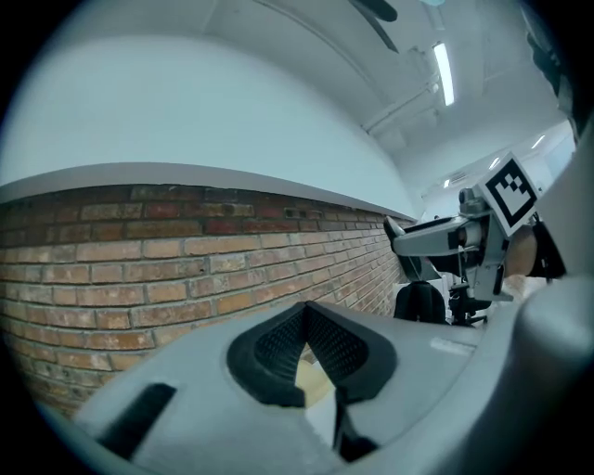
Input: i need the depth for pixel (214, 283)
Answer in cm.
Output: Approximately 35 cm.
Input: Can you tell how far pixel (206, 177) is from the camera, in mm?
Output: Estimated at 327 mm.
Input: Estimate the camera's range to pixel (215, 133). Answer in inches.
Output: About 12 in from the camera.
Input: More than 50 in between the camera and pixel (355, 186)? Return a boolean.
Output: False
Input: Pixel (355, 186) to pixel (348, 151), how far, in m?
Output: roughly 0.34 m
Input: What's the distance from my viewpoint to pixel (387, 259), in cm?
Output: It's about 109 cm away.
